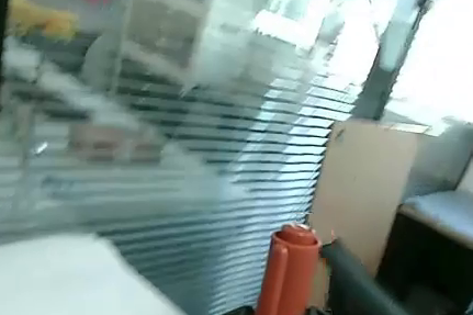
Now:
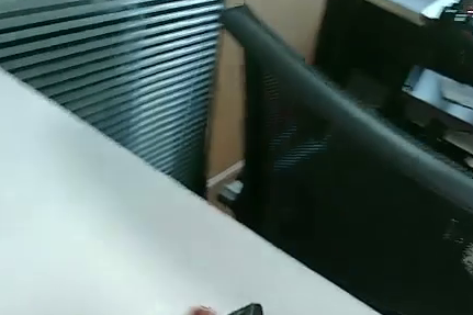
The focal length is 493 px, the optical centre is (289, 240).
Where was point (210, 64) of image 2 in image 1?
hidden
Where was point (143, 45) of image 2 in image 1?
[233, 249]
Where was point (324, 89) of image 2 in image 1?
out of view
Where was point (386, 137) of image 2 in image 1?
out of view
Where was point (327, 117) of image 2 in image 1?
out of view
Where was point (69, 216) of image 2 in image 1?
out of view
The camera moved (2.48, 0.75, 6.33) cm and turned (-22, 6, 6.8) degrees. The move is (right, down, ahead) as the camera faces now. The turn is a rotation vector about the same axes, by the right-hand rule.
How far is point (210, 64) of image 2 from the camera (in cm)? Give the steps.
Same point in image 1: hidden, so can't triangulate
Depth ≈ 132.3 cm
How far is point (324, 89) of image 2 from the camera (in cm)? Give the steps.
Same point in image 1: out of view, so can't triangulate
Depth ≈ 43.1 cm
